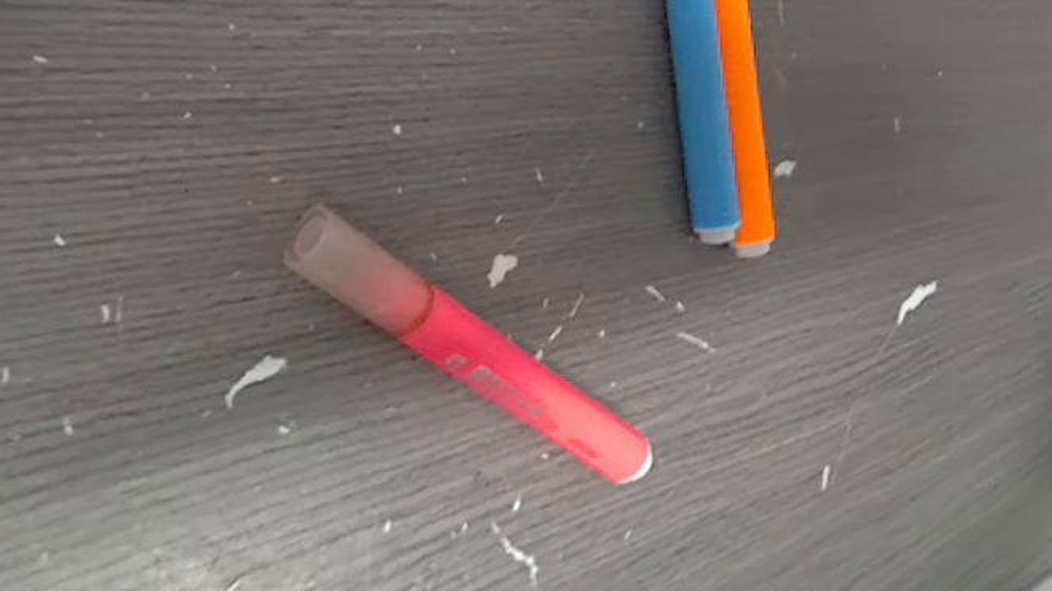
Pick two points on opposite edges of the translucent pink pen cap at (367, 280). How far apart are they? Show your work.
True size ≈ 3.6 cm
Opposite edges: (297, 229), (420, 319)
Size in the image = sqrt((420 - 297)^2 + (319 - 229)^2) = 152 px
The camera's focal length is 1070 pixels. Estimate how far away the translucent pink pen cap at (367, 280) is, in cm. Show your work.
Depth = focal length * true size / size in the image = 1070 * 3.6 / 152 = 25.3 cm
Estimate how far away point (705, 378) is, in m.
0.364
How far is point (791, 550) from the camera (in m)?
0.400
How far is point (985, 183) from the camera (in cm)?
50.8
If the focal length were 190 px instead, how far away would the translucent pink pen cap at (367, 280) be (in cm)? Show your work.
Depth = focal length * true size / size in the image = 190 * 3.6 / 152 = 4.5 cm
